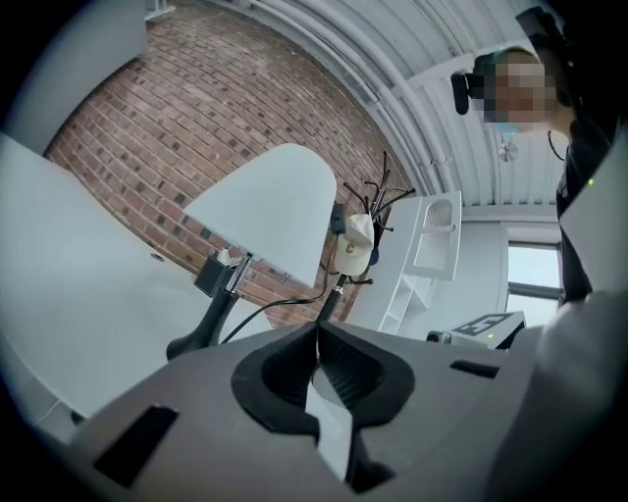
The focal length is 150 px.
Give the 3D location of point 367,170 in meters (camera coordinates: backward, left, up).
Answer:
(-1.077, -0.423, 0.636)

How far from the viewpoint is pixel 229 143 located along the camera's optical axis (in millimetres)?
559

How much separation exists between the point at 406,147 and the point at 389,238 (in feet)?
3.39

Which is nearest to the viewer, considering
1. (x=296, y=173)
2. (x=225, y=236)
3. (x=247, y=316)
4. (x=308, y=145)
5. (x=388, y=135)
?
(x=225, y=236)

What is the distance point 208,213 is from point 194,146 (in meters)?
0.71

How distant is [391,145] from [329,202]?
1697 millimetres

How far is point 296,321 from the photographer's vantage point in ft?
2.64

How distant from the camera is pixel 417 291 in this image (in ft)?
3.40

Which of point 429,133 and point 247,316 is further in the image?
point 429,133

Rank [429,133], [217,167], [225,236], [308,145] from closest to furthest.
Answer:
[225,236] → [217,167] → [308,145] → [429,133]

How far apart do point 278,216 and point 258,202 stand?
24 millimetres

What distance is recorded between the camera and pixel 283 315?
0.76 m

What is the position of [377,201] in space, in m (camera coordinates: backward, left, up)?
(-0.716, -0.323, 0.246)

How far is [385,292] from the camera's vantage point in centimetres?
83.8

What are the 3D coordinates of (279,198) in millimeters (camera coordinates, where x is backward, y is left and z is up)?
(-150, 38, 53)

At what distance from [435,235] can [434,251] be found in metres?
0.11

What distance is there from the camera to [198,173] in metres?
0.51

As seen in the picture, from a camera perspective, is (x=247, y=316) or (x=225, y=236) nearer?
(x=225, y=236)

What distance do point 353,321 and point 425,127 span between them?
1698 mm

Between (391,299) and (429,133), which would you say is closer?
(391,299)

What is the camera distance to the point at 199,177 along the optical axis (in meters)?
0.51

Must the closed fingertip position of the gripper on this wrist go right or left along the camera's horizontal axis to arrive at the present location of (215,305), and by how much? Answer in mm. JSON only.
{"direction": "left", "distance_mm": 150}

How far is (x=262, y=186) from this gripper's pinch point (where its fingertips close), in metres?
0.14

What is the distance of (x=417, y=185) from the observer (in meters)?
1.56

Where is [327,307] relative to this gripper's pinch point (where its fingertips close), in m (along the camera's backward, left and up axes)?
(-0.474, -0.043, -0.188)

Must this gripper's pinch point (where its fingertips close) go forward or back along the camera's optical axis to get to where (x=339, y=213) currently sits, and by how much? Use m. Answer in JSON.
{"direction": "forward", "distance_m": 0.146}

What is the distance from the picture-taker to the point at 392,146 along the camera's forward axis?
1300 mm
